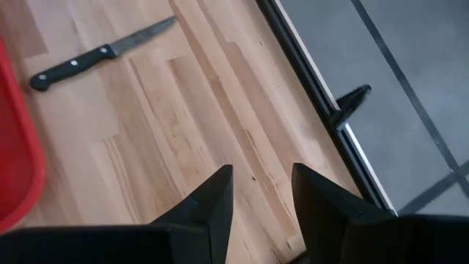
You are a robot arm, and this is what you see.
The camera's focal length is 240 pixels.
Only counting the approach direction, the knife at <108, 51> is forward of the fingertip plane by 24.1 cm.
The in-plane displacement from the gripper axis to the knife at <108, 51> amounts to 18.7 cm to the left and 4.7 cm up.
